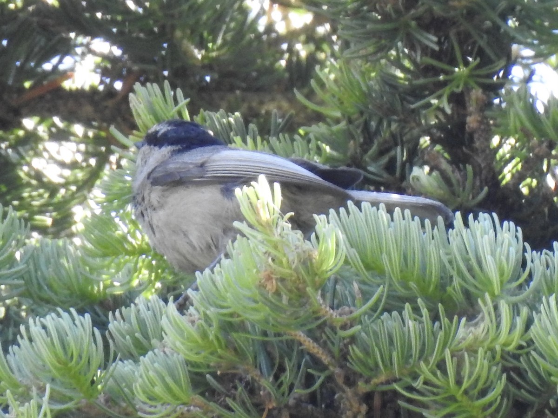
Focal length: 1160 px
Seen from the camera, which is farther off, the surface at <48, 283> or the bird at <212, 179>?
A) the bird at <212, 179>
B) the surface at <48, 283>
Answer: A
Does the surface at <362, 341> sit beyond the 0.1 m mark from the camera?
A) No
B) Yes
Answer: B
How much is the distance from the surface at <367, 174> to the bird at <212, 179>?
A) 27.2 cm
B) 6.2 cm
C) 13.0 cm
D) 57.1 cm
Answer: B
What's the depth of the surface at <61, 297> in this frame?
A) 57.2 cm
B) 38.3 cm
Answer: B
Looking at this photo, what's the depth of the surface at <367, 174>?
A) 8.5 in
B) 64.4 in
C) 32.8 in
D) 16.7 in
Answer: D
